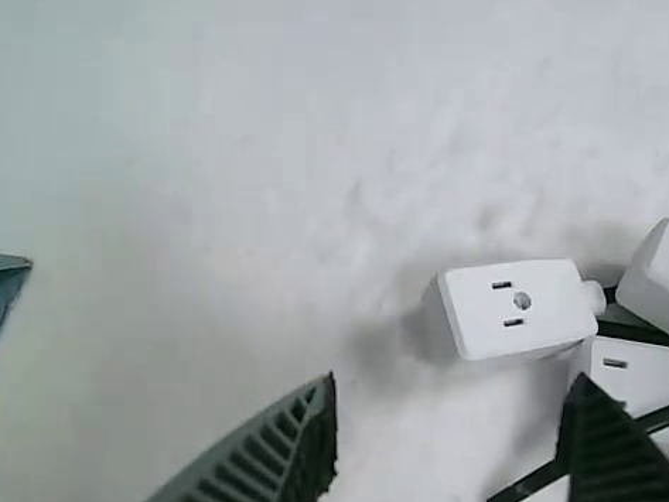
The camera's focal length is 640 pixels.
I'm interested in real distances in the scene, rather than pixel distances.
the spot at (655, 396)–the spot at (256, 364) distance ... 110 mm
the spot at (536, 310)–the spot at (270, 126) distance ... 111 mm
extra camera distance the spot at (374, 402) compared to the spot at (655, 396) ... 25 mm
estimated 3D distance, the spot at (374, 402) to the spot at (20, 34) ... 190 mm
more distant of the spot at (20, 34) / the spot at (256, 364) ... the spot at (20, 34)
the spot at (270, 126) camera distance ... 224 mm
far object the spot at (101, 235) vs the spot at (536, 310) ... the spot at (101, 235)
